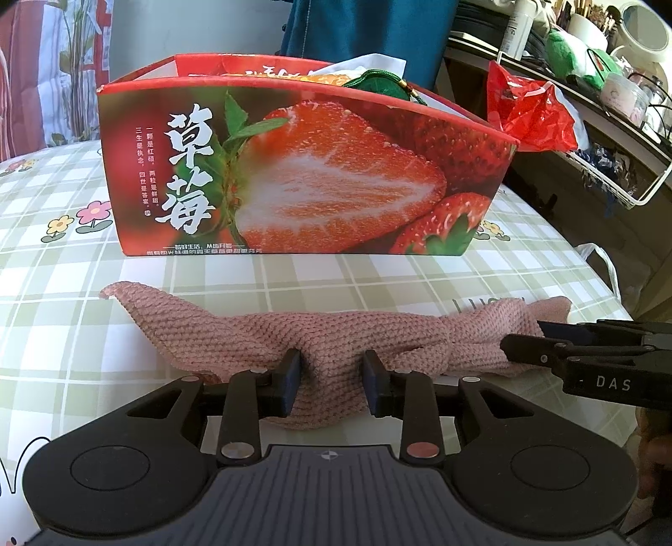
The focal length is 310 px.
- Tell me the distance from the viewpoint to the spot at x=488, y=240. Measure in centimetres. No need to be exact.
= 34
- How far is the spot at x=374, y=199 from where the picture was taken? Measure in centimetres. No need to be exact.
= 22
- Taking the spot at x=479, y=317 as the reference, how far behind it is the spot at x=326, y=59 in depth? Measure in centimetres. No need to be exact.
= 23
- What distance is the spot at x=380, y=264 from the camera at? Measure in centimetres. No need to be exact.
= 26
- what is distance of the spot at x=537, y=253 to the camera
Measure in centimetres. No need to be exact.
= 35
- I want to know how far the spot at x=237, y=129 is from the camera. Measure in centimetres. No need to be exact.
= 16
- Please give distance of the spot at x=488, y=240 from the spot at x=380, y=264. Measure in centimetres. No need to be exact.
= 17
